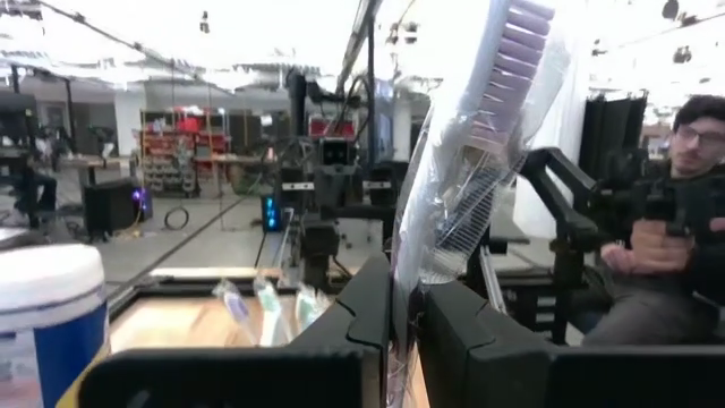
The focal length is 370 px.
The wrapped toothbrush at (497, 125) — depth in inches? From where the picture was taken, the wrapped toothbrush at (497, 125) is about 3.1 inches away.
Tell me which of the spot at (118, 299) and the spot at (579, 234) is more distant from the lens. From the camera's viewpoint, the farther of the spot at (118, 299) and the spot at (579, 234) is the spot at (579, 234).
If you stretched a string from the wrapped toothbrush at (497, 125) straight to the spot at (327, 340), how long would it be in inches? A string stretched from the wrapped toothbrush at (497, 125) to the spot at (327, 340) would measure 2.2 inches.
